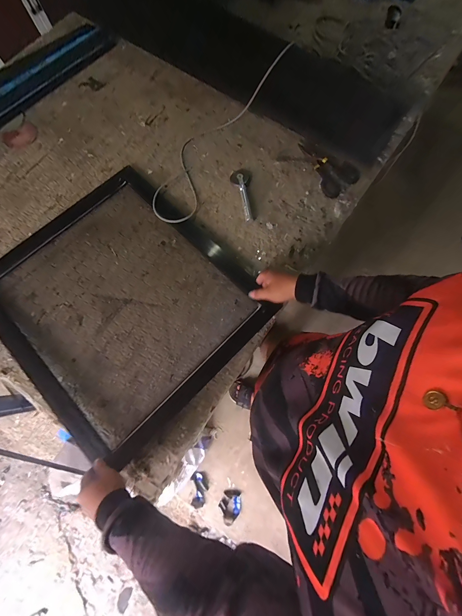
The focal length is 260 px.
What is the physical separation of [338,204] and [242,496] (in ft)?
4.437

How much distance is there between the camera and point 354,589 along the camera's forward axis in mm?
170

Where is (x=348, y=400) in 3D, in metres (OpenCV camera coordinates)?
(0.123, 0.096, 0.267)

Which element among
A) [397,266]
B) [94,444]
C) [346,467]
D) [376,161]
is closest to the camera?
[346,467]

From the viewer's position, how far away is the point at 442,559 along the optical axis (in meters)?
0.146

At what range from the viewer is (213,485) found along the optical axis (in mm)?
1263

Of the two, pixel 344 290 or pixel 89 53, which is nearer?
pixel 344 290

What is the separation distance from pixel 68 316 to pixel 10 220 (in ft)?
1.083

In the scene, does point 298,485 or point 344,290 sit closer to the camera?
point 298,485

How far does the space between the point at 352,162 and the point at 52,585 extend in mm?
2279

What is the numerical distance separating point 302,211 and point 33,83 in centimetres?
89.9

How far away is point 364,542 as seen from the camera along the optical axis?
17.9 cm

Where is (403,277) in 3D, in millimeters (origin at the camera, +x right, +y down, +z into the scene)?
(296, -52, 439)

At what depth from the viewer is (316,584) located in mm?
192

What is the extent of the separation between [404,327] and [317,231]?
0.510 metres

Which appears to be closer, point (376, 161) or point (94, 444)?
point (94, 444)

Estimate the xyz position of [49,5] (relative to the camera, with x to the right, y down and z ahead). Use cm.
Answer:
(-87.0, -145.4, 122.7)

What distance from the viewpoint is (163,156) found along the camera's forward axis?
2.467 feet

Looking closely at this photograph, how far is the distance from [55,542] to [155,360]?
152.7 cm

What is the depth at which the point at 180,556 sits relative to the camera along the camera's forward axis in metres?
0.361

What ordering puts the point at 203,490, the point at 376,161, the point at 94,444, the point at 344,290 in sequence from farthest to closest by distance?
the point at 203,490 → the point at 376,161 → the point at 94,444 → the point at 344,290

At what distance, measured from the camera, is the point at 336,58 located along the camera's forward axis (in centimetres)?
78.3

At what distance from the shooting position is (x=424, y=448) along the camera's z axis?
0.183m
